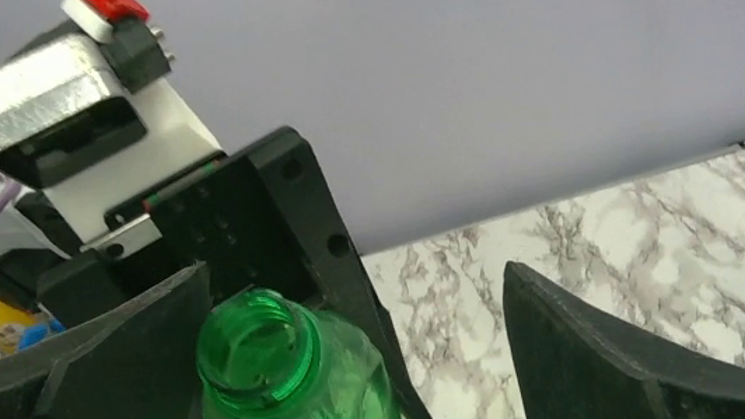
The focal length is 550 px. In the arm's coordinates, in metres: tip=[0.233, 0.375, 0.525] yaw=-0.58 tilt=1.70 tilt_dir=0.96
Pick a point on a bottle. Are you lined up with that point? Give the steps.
Bottle: pixel (298, 404)
Going straight down, the gripper lands at: (396, 371)
Offset right in the picture ≈ -0.013 m
Offset up in the picture ≈ -0.033 m
Picture right, in the arm's axes = (cos(yaw), sin(yaw)) = (cos(-0.58), sin(-0.58)) = (0.836, -0.548)
Picture up, in the arm's axes = (-sin(yaw), cos(yaw)) = (0.548, 0.836)
Move = offset right × picture right + offset up × picture up = -0.013 × (0.836, -0.548) + (-0.033) × (0.548, 0.836) = (-0.029, -0.020) m
Goal = tip + move = (0.233, 0.375) + (-0.029, -0.020) = (0.204, 0.355) m
Distance to move = √((-0.029)² + (-0.020)²) = 0.035 m
Lined up (within 0.02 m)? 0.035 ≥ 0.02, so no
